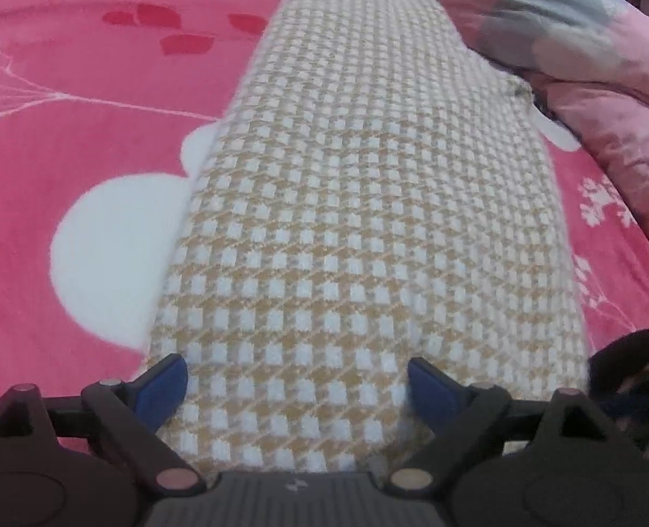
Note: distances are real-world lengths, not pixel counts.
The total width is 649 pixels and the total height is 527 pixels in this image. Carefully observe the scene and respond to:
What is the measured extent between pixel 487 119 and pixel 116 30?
1.100 feet

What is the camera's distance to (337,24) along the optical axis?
30.7cm

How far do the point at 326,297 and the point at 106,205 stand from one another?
4.92 inches

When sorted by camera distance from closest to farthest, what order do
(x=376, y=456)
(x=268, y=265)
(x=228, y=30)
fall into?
1. (x=376, y=456)
2. (x=268, y=265)
3. (x=228, y=30)

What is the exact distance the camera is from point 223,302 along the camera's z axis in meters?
0.165

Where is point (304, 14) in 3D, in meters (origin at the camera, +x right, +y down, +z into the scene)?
(-0.014, -0.224, 0.307)

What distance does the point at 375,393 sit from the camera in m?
0.155

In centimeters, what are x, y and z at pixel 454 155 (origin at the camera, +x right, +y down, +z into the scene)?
(9.3, -7.6, 26.5)

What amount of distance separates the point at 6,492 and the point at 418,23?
0.452 m

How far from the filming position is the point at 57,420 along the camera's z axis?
0.245 feet

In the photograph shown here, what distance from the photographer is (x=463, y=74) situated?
33.8 cm

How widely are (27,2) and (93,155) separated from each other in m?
0.275

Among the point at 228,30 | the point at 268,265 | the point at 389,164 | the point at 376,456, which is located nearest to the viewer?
the point at 376,456

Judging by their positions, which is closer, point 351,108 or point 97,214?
point 97,214

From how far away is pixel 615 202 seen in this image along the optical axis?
1.312ft

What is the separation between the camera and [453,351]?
177 millimetres

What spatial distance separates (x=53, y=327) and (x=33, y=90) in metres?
0.184

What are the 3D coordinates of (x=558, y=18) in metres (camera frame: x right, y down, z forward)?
(0.311, -0.315, 0.376)

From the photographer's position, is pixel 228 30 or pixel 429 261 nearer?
pixel 429 261

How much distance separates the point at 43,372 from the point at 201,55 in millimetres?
269

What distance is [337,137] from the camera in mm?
238

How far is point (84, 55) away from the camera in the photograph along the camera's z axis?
242 mm

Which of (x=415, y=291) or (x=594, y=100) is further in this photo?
(x=594, y=100)
